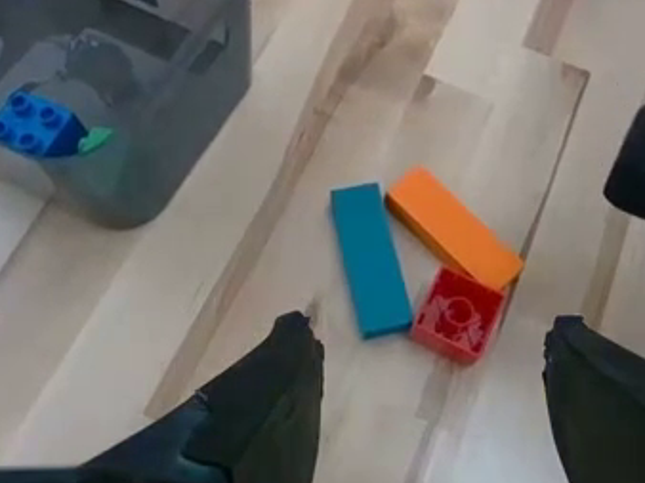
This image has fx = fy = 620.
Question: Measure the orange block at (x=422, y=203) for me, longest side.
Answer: Roughly 7.2 centimetres

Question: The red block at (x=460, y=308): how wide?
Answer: Roughly 3.4 centimetres

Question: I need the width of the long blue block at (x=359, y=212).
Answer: Roughly 2.4 centimetres

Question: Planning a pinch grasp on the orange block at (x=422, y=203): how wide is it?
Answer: Roughly 2.5 centimetres

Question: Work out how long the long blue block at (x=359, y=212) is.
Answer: Roughly 7.4 centimetres

